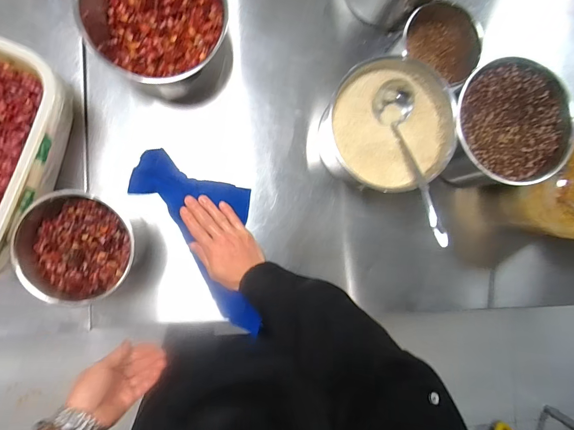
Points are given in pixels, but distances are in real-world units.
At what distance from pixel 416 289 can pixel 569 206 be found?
30.1 cm

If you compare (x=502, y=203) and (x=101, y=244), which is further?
(x=502, y=203)

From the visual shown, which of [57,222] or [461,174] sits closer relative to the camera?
[57,222]

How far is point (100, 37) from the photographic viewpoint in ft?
1.74

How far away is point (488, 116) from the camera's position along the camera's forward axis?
56.1 cm

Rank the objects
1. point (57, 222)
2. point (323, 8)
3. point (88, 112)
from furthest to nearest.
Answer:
point (323, 8), point (88, 112), point (57, 222)

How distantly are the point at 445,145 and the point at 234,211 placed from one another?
0.35m

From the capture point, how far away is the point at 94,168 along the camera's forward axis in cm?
57.2

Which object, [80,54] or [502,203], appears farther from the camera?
[502,203]

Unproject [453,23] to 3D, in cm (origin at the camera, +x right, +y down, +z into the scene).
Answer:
(28.2, -32.5, 58.3)

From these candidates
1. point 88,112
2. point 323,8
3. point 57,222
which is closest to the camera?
point 57,222

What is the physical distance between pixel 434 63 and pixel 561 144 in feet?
0.80

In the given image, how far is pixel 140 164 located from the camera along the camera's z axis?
0.56 m

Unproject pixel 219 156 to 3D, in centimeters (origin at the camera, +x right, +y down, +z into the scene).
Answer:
(-12.3, -10.7, 62.6)

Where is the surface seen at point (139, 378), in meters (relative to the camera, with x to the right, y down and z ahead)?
(-0.220, 0.244, 0.514)

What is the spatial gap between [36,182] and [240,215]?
0.954 ft

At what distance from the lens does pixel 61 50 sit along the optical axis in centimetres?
56.4

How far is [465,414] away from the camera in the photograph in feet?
5.59

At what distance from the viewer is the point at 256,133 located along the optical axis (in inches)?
24.29

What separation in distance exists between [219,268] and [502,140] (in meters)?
0.51

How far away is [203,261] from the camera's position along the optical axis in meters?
0.56

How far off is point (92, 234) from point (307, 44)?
470 millimetres

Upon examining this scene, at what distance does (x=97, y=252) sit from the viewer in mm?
509
